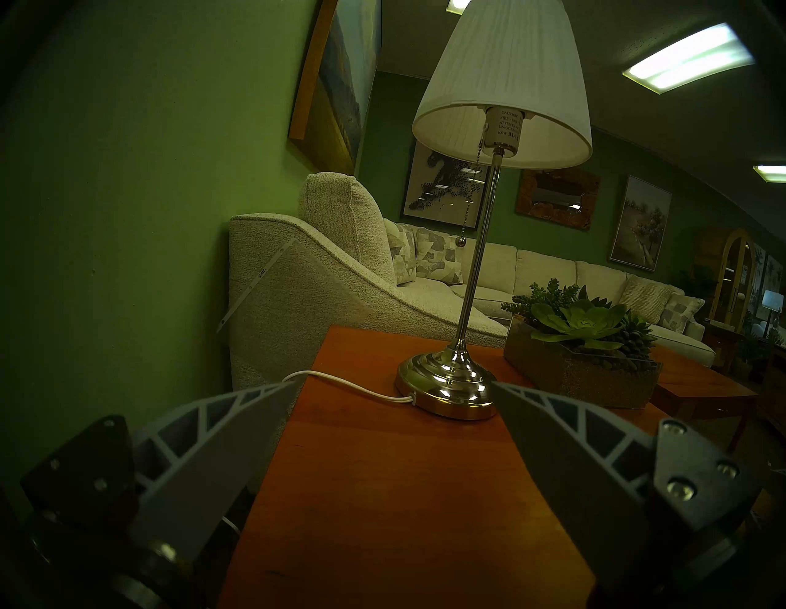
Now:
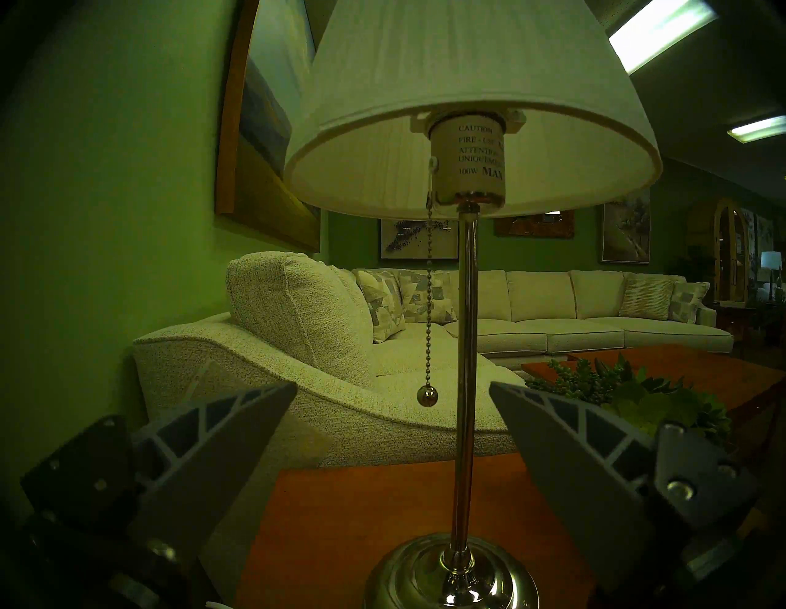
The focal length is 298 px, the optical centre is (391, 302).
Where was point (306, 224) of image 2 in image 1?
[346, 166]
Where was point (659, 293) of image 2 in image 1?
[656, 299]
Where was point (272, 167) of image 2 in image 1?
[332, 109]
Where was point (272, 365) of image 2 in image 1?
[336, 252]
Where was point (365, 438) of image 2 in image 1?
[393, 314]
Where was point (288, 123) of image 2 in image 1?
[349, 71]
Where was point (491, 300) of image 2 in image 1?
[498, 272]
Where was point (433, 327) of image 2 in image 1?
[440, 285]
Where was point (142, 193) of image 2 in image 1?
[251, 107]
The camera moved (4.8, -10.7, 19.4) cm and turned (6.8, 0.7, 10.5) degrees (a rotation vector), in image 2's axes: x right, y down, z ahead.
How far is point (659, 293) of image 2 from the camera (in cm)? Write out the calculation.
In image 1: (656, 299)
Lens distortion: too large to triangulate
Estimated depth ~ 233.7 cm
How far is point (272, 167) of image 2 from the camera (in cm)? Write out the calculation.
In image 1: (332, 109)
Lens distortion: too large to triangulate
Estimated depth ~ 103.6 cm
